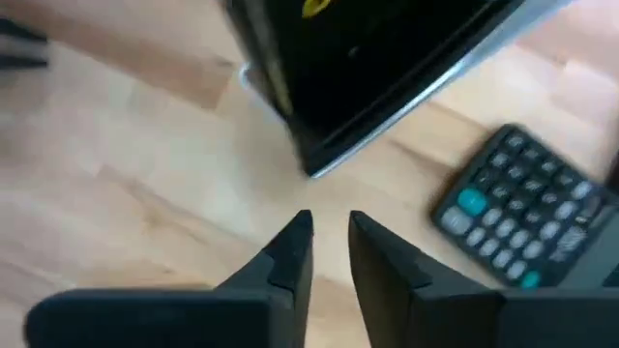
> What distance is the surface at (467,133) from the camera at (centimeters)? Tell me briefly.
I'd estimate 28.0 cm.
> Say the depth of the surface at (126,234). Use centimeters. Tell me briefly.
Depth: 27.2 cm.
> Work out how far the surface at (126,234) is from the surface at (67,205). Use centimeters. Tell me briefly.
Approximately 5.6 cm.
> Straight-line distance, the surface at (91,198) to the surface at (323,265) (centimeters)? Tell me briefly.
Looks like 21.1 cm.
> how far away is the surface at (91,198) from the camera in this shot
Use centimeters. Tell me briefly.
Roughly 27.0 cm from the viewpoint.
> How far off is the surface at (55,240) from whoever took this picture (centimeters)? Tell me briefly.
27.0 cm.
